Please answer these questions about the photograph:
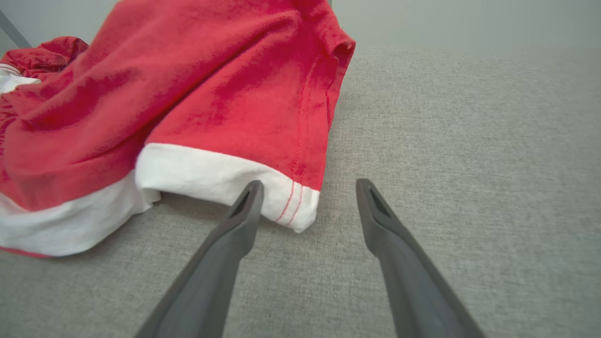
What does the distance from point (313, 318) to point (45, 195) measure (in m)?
0.137

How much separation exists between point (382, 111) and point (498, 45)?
7.77 inches

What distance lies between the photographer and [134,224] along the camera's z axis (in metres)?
0.141

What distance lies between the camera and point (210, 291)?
0.061m

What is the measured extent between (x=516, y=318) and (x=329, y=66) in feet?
0.534

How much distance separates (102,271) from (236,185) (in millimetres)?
99

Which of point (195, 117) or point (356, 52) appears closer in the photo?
point (195, 117)

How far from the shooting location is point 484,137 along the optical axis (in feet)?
0.511

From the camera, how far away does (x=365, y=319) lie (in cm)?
9.9

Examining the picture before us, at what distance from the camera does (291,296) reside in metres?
0.108

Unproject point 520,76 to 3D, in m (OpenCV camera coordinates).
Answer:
(0.203, -0.084, 0.205)

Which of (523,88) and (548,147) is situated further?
(523,88)

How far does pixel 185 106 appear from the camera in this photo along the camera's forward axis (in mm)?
108

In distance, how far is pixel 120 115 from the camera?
108mm

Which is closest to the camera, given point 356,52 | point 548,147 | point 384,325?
point 384,325

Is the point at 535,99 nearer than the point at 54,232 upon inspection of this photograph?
No

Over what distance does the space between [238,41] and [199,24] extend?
0.021 metres

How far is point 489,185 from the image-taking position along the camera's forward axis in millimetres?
132

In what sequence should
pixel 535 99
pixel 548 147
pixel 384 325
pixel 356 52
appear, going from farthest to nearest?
pixel 356 52, pixel 535 99, pixel 548 147, pixel 384 325

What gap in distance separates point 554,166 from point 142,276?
24.9 cm

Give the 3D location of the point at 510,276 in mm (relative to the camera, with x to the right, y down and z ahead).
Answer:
(97, 50, 102)

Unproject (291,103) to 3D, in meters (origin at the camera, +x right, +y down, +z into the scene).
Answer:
(-0.005, -0.037, 0.134)

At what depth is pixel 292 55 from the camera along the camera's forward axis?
14.0 centimetres
